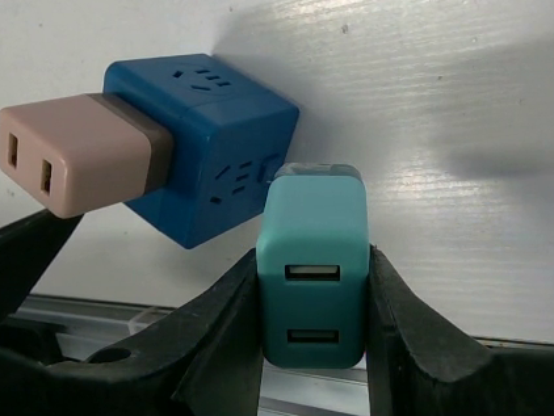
Depth to the surface at (x=210, y=225), please. Measure in centimeters. Answer in a sentence.
I'd say 22.0 centimeters.
Depth to the surface at (x=248, y=270), please. Measure in centimeters. Answer in a sentence.
I'd say 12.5 centimeters.
Depth to the surface at (x=398, y=169), please. Measure in centimeters. Answer in a sentence.
I'd say 21.4 centimeters.
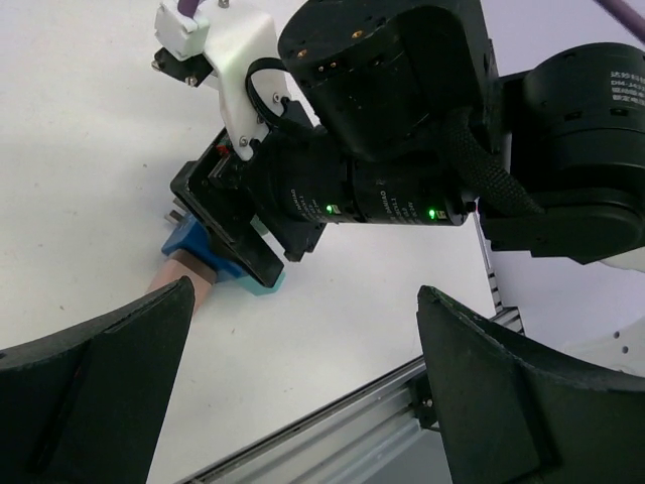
Depth to the surface at (x=148, y=274), please. Measure in centimeters. Answer in a sentence.
I'd say 34.9 centimeters.
Depth to the surface at (x=363, y=131), please. Measure in centimeters. Answer in a sentence.
I'd say 15.5 centimeters.
Depth to the surface at (x=179, y=419), please. Measure in centimeters. Answer in a sentence.
I'd say 34.3 centimeters.
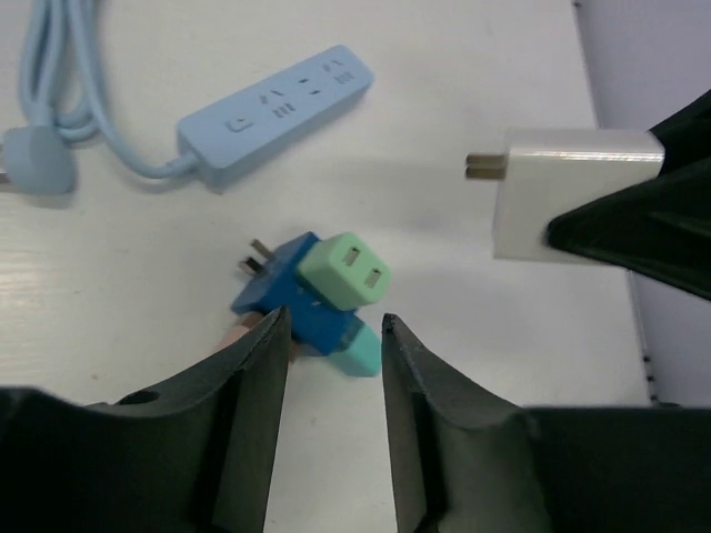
Depth to the surface at (x=636, y=156), please. Measure in centimeters. Answer in a sentence.
I'd say 15.9 centimeters.
Depth to the surface at (x=420, y=61), please. Measure in centimeters. Answer in a sentence.
I'd say 45.8 centimeters.
Depth to the surface at (x=667, y=185), please. Measure in centimeters. Answer in a sentence.
I'd say 15.6 centimeters.
